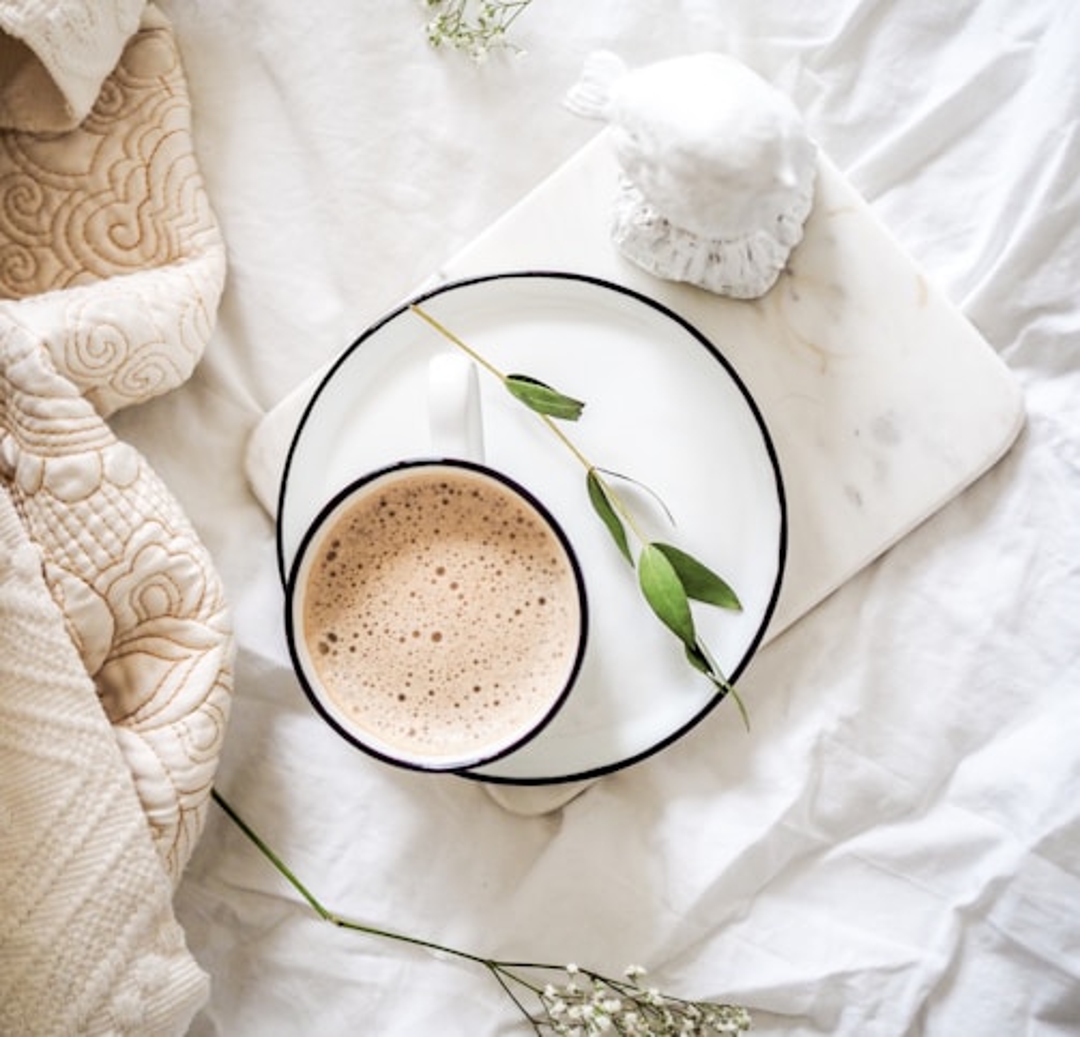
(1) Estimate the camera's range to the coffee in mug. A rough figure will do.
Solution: It's roughly 56 centimetres from the lens.
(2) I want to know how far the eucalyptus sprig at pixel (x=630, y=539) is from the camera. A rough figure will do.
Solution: I'd estimate 59 centimetres.
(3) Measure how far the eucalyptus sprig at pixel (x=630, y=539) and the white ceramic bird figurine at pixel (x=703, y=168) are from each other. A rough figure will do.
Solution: I get 12 centimetres.
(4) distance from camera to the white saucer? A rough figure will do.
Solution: I'd say 60 centimetres.
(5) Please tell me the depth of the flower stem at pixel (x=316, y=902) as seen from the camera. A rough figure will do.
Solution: The camera is 61 centimetres from the flower stem at pixel (x=316, y=902).
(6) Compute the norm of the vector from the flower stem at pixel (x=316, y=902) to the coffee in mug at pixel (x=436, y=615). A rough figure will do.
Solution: That's roughly 12 centimetres.
